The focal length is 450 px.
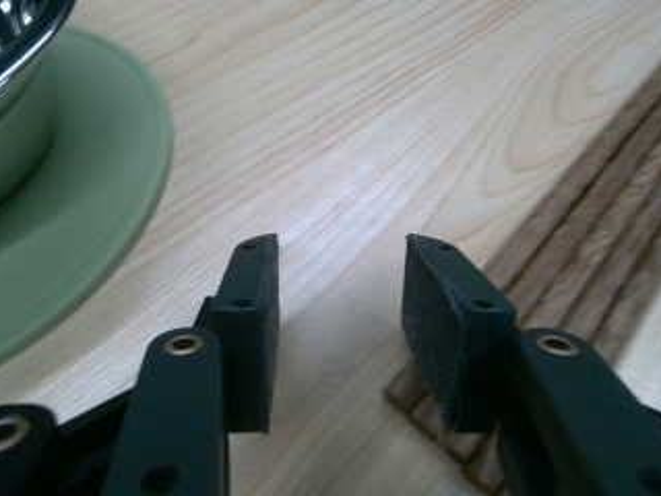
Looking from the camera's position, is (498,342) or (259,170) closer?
(498,342)

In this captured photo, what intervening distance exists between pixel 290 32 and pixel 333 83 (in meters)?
0.043

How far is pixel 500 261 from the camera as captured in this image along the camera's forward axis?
138mm

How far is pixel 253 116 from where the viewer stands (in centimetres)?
17.4

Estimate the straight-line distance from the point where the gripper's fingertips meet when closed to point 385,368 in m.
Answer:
0.029

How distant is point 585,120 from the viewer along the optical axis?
0.571ft

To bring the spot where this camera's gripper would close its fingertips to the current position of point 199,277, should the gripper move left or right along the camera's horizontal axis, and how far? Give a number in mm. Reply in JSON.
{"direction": "left", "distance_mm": 41}

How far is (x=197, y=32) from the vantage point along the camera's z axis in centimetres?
20.5

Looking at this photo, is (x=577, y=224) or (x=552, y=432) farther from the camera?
(x=577, y=224)

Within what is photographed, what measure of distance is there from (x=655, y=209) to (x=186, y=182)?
0.154m

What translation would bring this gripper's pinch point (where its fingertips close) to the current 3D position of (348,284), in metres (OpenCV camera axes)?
(0.004, 0.003, 0.021)

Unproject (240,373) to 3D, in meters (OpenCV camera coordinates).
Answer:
(-0.015, 0.021, 0.074)

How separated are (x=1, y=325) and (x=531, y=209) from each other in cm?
15.9

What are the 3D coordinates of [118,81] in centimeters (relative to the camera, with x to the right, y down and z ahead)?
(-8.6, -6.7, 17.5)

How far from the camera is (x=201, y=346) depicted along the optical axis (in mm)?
67

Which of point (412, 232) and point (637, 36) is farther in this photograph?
point (637, 36)

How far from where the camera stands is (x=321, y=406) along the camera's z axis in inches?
4.54

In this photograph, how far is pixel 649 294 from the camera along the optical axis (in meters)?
0.133

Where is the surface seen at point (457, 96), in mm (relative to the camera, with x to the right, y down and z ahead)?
(50, -60, 182)

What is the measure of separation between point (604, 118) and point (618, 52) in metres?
0.047

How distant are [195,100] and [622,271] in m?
0.161

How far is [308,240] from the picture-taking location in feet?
0.468

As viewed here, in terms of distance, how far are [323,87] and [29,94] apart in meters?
0.106

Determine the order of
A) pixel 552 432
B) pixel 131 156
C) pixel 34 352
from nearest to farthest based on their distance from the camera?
pixel 552 432 < pixel 34 352 < pixel 131 156

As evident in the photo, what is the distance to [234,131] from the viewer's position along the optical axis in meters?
0.170

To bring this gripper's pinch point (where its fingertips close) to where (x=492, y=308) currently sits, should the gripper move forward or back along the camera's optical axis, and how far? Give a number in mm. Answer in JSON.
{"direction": "back", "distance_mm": 40}

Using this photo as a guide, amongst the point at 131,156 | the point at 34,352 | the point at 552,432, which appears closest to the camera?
the point at 552,432
